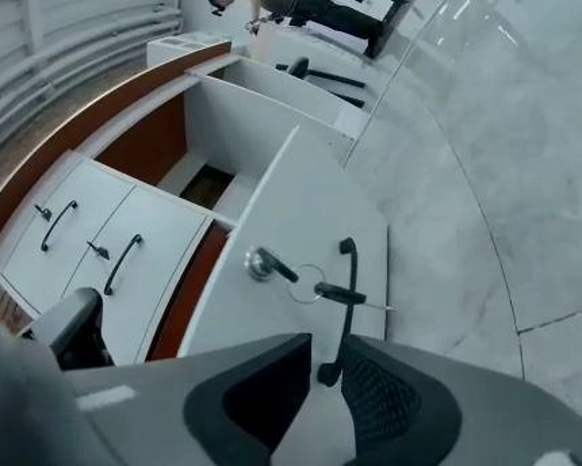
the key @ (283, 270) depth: 3.6 inches
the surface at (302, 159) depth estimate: 6.9 inches
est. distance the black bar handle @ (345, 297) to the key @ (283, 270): 1.3 inches
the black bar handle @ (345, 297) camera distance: 3.6 inches
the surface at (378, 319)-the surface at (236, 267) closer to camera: the surface at (236, 267)
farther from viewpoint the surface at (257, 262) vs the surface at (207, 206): the surface at (207, 206)
